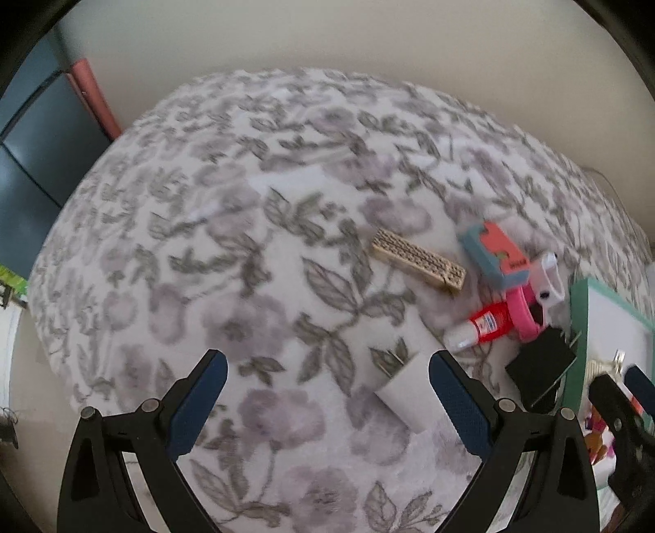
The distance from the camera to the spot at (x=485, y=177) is 23 centimetres.
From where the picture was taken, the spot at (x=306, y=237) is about 22 centimetres away.
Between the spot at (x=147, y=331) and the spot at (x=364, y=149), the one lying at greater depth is the spot at (x=364, y=149).
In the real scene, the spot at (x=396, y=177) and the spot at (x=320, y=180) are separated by 8 centimetres, point to point.
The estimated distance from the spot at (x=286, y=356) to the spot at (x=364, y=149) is 23 centimetres.
